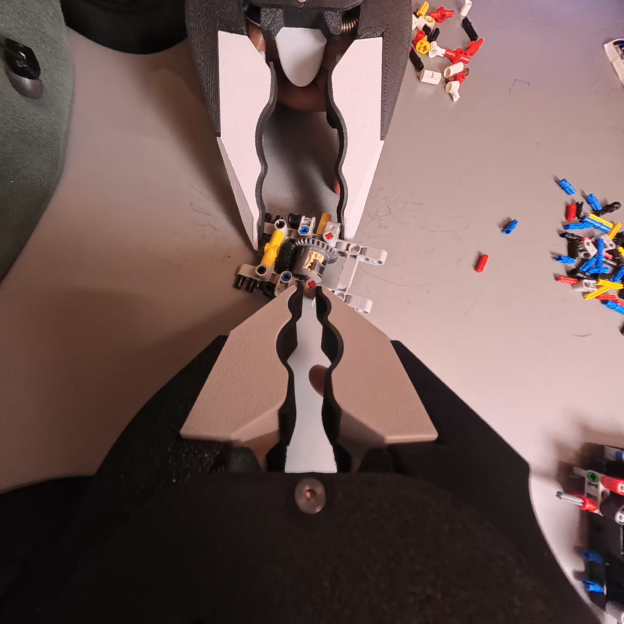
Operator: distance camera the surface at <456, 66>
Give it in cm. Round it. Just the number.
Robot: 23
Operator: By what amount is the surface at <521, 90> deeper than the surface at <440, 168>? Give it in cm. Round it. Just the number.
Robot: 3
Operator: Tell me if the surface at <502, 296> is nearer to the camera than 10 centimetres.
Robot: No.
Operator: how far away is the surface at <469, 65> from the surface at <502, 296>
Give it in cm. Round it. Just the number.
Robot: 22
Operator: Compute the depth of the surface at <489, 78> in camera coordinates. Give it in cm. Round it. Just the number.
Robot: 25
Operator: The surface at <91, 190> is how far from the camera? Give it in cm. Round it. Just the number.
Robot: 17
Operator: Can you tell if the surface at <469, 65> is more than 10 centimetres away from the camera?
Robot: Yes.
